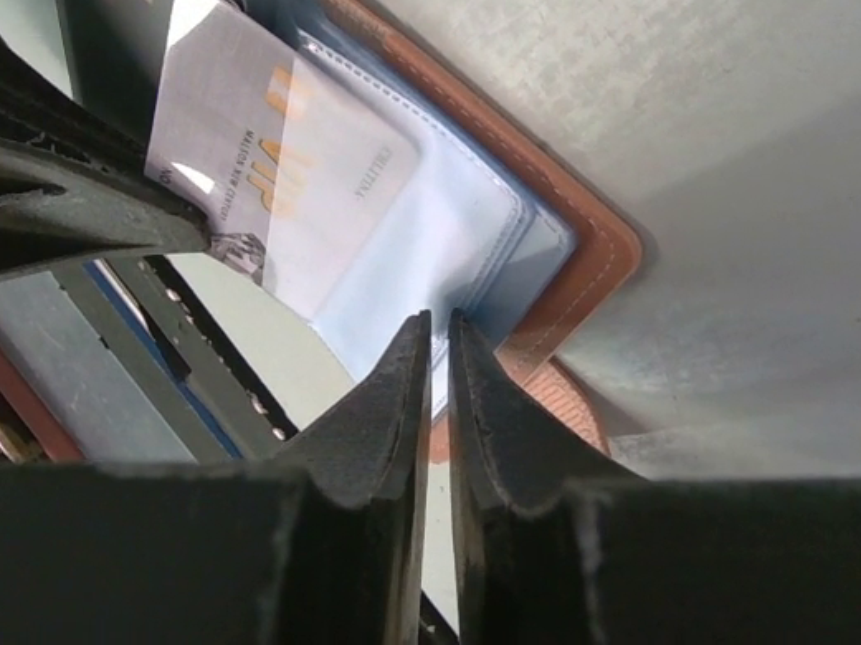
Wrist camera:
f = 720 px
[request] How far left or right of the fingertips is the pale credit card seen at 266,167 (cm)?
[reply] 3.7 left
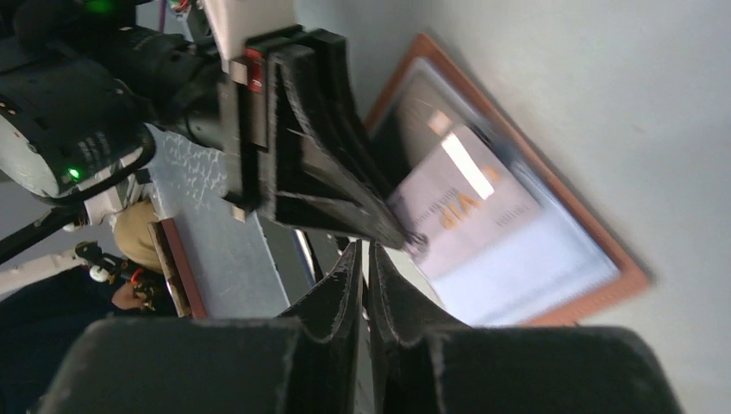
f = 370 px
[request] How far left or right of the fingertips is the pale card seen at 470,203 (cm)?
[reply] 5.4 right
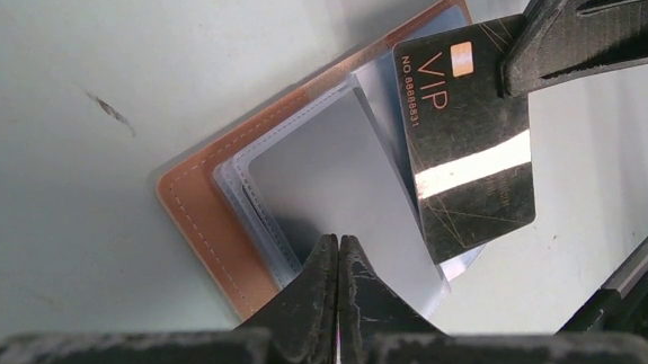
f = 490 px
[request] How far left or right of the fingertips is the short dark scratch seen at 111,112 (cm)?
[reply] 5.8 left
